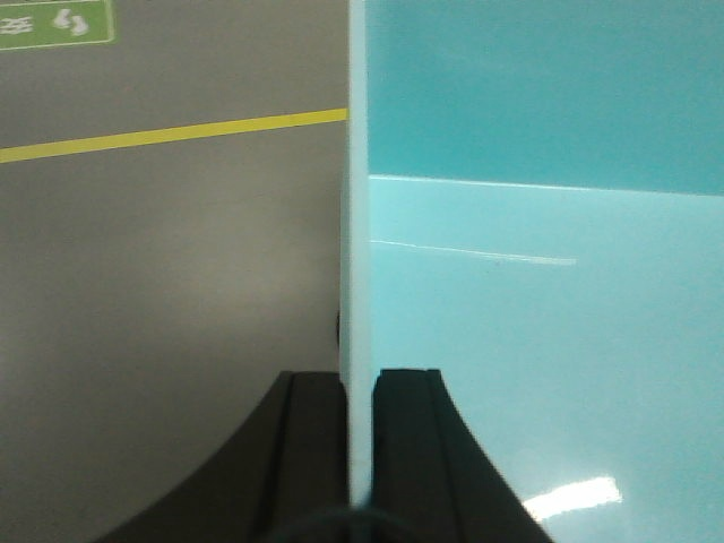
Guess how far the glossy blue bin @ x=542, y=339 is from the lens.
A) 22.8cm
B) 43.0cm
A) 22.8cm
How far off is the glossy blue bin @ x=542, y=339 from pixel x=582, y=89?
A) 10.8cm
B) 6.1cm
A) 10.8cm
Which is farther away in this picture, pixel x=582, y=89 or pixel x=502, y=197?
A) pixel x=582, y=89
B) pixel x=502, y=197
B) pixel x=502, y=197
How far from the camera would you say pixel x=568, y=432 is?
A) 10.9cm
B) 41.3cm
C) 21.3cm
C) 21.3cm
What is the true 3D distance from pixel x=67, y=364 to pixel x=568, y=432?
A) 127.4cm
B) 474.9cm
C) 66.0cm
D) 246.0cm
A) 127.4cm
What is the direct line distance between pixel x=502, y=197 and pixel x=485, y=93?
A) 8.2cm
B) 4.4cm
A) 8.2cm
